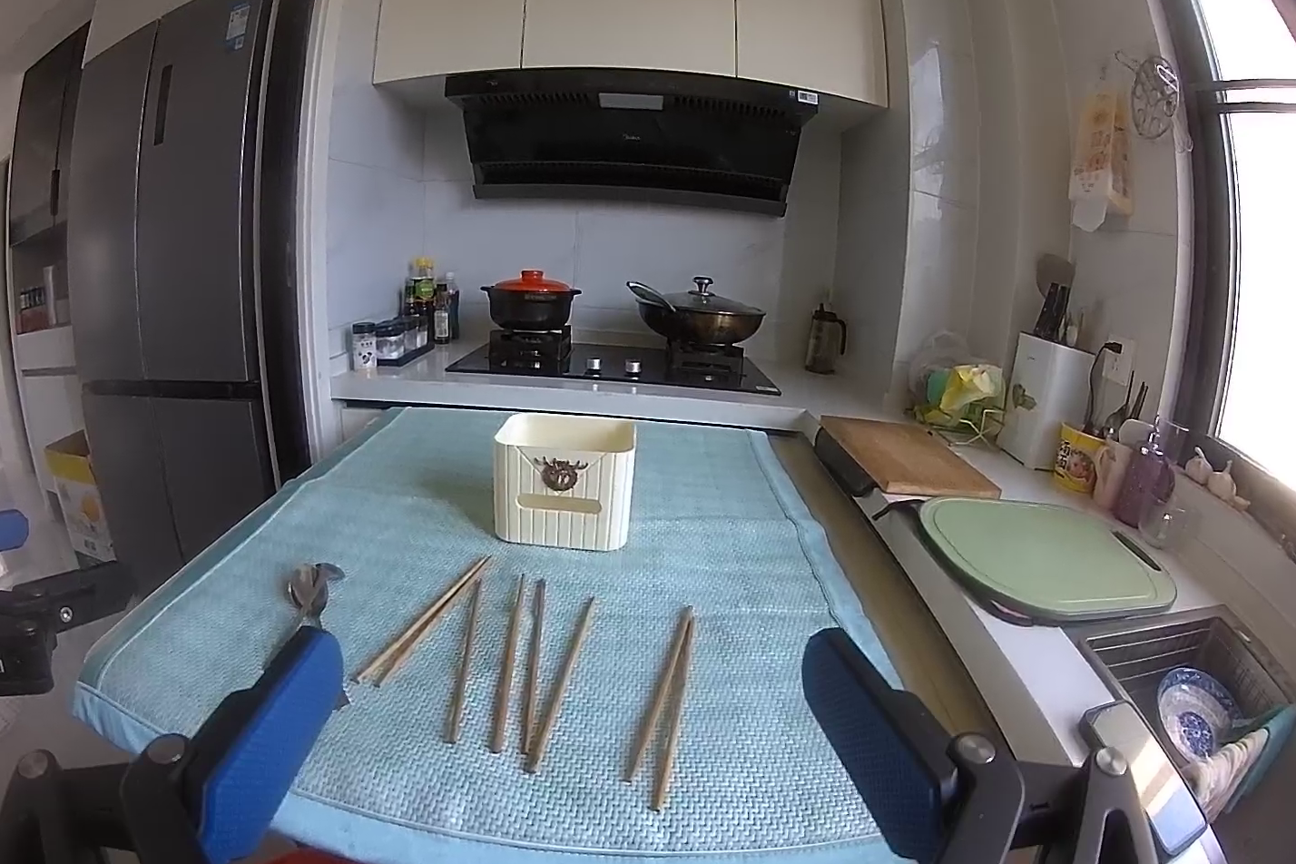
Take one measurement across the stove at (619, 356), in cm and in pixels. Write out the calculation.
Real span ≈ 71.5 cm
Opposite edges: (482, 347), (758, 367)
Span in the image = √((758 - 482)² + (367 - 347)²) = 277 px
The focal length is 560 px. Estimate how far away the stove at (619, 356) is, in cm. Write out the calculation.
Depth = focal length × real span / span in the image = 560 × 71.5 / 277 = 144.5 cm
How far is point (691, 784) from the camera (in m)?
0.345
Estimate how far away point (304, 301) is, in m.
1.051
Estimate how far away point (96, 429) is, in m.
1.288
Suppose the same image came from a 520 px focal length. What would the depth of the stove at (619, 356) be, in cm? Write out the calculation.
Depth = focal length × real span / span in the image = 520 × 71.5 / 277 = 134.2 cm
